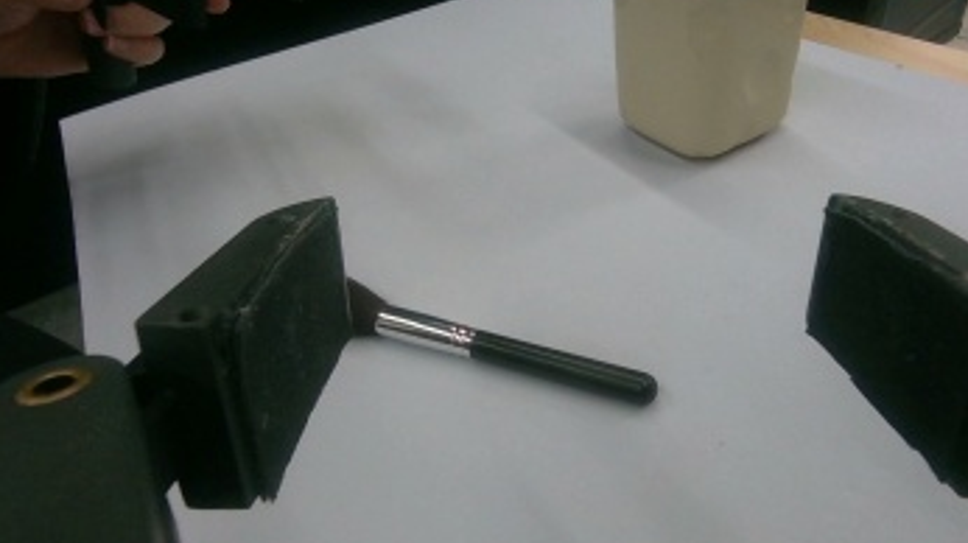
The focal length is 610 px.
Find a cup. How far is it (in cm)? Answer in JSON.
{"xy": [706, 32], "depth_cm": 29.3}
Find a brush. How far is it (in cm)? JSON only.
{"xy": [504, 345], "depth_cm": 24.0}
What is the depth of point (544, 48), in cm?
50.2
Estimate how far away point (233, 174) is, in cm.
39.4
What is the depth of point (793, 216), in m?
0.30
